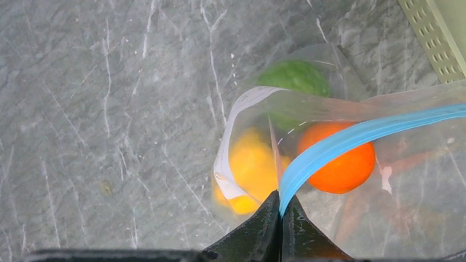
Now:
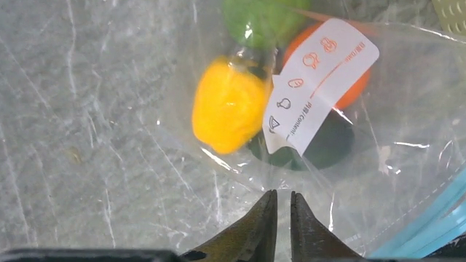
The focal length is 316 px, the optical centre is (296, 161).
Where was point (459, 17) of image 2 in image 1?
[440, 48]
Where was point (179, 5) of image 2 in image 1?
[198, 53]
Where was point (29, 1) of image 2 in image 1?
[74, 58]
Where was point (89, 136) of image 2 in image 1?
[119, 170]
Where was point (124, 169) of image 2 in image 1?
[150, 199]
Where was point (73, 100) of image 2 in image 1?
[107, 138]
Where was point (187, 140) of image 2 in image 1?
[207, 170]
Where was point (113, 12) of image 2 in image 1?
[142, 62]
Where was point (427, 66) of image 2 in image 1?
[418, 92]
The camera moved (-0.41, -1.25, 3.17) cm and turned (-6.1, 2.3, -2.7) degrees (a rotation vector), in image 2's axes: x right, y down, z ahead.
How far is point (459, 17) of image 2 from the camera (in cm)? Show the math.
Match in image 1: (440, 48)
Lens distortion: small
With the camera's turn undone = (440, 48) rotated by (6.1, -2.3, 2.7) degrees = (437, 18)
Shift in x = 437 - 459 = -22 px
Pixels from centre = 437 - 296 = 141 px
Depth = (focal length * move right - pixels from centre * move ahead) / shift = (316 * (-0.41) - 141 * 3.17) / (-22) = (-129.56 - 446.97) / (-22) = -576.53 / (-22) = 26.2 cm
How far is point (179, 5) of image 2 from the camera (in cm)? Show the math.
Match in image 1: (198, 53)
Lens distortion: small
With the camera's turn undone = (198, 53) rotated by (6.1, -2.3, 2.7) degrees = (185, 7)
Shift in x = 185 - 179 = 6 px, too small to triangulate
Depth ≈ 30.1 cm
